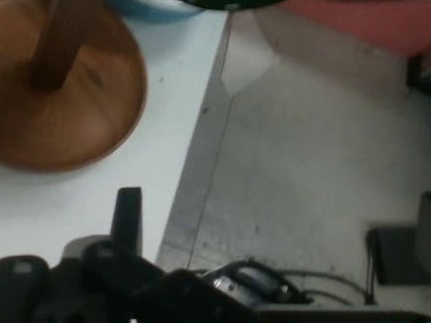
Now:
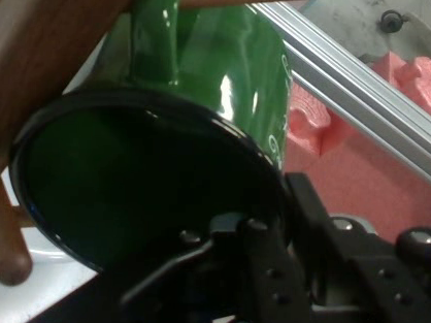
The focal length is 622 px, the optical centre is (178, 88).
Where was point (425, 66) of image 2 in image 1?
out of view
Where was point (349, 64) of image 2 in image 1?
out of view
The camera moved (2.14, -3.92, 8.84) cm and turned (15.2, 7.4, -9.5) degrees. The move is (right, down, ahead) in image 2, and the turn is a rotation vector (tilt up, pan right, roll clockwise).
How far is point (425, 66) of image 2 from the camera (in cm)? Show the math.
In image 1: out of view, so can't triangulate
Estimated depth ~ 92.9 cm
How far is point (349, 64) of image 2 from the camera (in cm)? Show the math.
In image 1: out of view, so can't triangulate
Estimated depth ~ 82.7 cm
